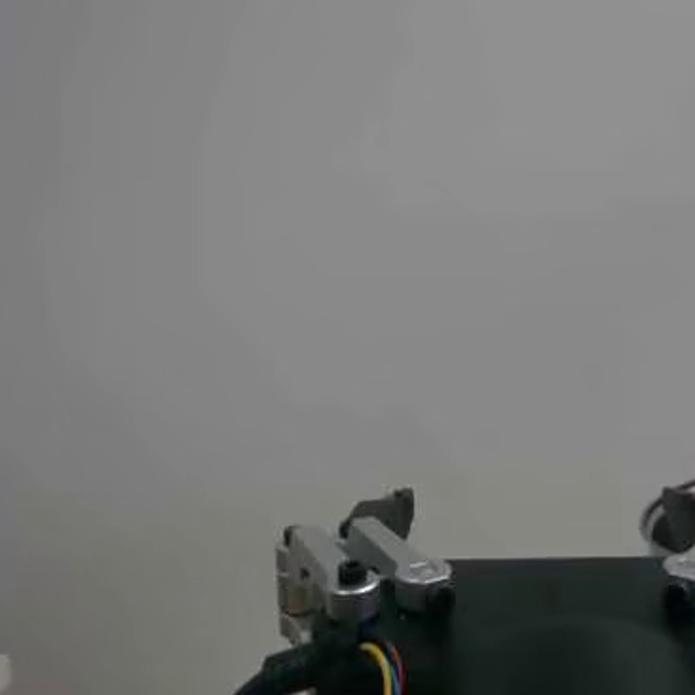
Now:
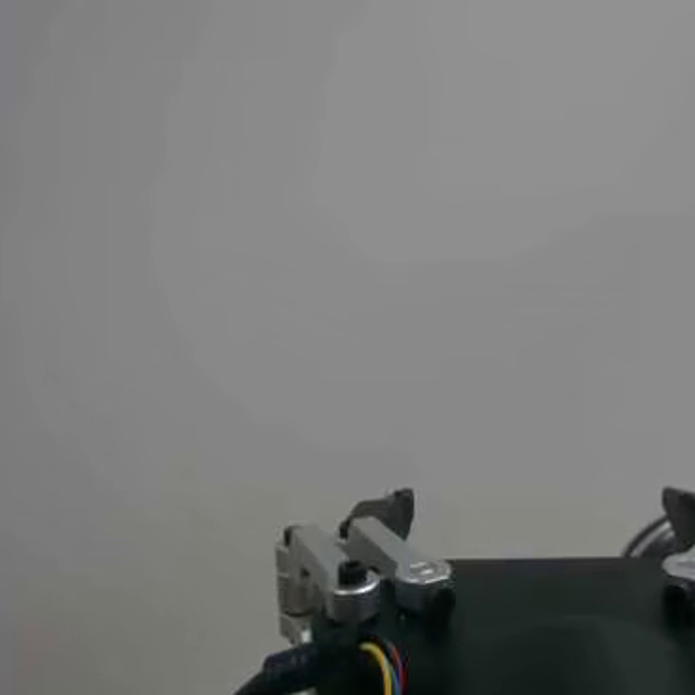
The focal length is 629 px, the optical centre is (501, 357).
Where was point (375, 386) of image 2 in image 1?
[414, 351]
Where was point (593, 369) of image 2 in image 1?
[625, 347]
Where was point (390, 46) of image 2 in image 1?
[447, 25]
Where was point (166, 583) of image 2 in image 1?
[206, 526]
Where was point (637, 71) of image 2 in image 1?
[685, 59]
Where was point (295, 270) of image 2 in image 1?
[345, 235]
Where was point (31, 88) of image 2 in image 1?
[112, 52]
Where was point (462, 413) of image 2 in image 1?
[496, 382]
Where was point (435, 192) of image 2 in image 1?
[483, 168]
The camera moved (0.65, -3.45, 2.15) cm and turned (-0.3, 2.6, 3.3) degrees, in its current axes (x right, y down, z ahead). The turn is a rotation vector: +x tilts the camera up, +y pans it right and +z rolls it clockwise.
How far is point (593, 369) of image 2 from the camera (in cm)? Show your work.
Match in image 1: (625, 347)
Lens distortion: small
Corrected for the turn = (625, 347) rotated by (0.3, -2.6, -3.3) degrees = (595, 338)
Disparity in y = 338 − 369 = -31 px
Pixels from centre = 338 − 357 = -19 px
Depth = (focal length × move down − pixels from centre × move ahead) / disparity = (629 × (-3.45) − (-19) × 2.15) / (-31) = (-2170.05 − (-40.85)) / (-31) = -2129.2 / (-31) = 68.7 cm
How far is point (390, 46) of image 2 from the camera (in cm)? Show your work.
Match in image 1: (447, 25)
Lens distortion: small
Corrected for the turn = (447, 25) rotated by (0.3, -2.6, -3.3) degrees = (399, 23)
Disparity in y = 23 − 46 = -23 px
Pixels from centre = 23 − 357 = -334 px
Depth = (focal length × move down − pixels from centre × move ahead) / disparity = (629 × (-3.45) − (-334) × 2.15) / (-23) = (-2170.05 − (-718.1)) / (-23) = -1451.95 / (-23) = 63.1 cm
